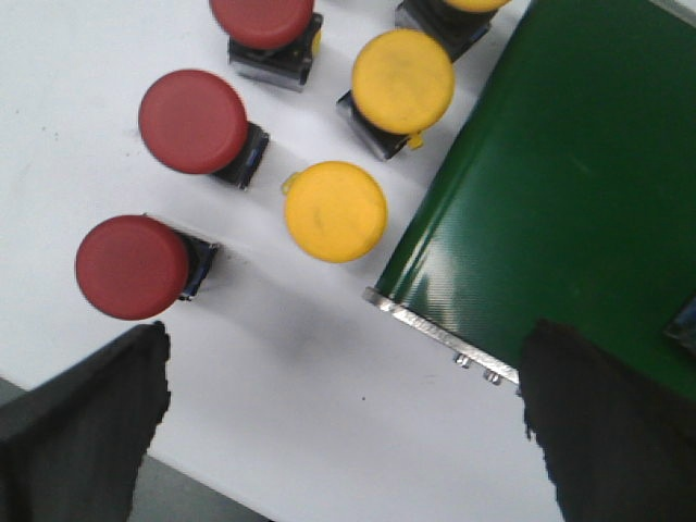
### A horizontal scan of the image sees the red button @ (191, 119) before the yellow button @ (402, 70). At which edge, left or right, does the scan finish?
Right

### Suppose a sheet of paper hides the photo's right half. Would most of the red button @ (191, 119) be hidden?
No

